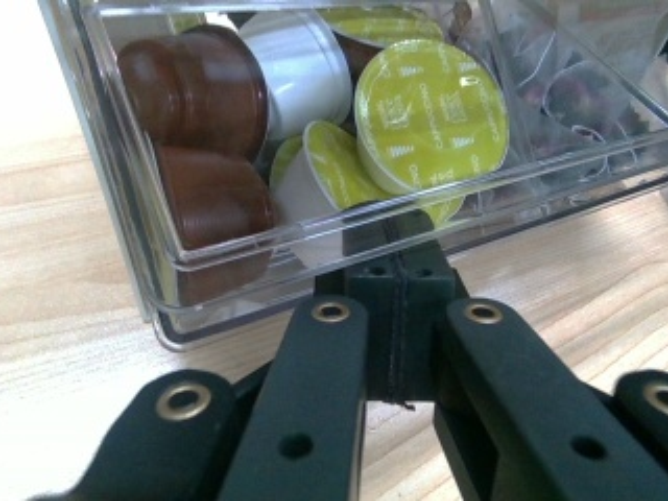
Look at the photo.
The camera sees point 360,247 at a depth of 0.101 m.
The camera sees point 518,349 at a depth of 0.068 m.
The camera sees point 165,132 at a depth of 0.135 m.
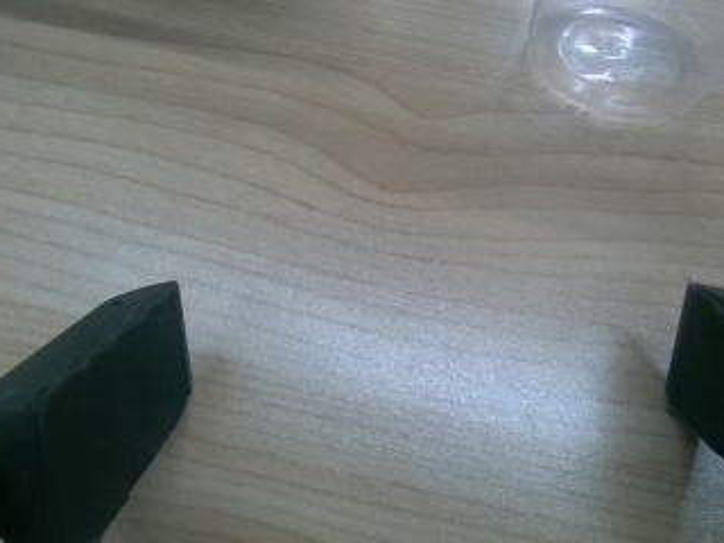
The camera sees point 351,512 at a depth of 0.088 m.
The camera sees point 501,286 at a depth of 0.106 m.
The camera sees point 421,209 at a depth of 0.115 m.
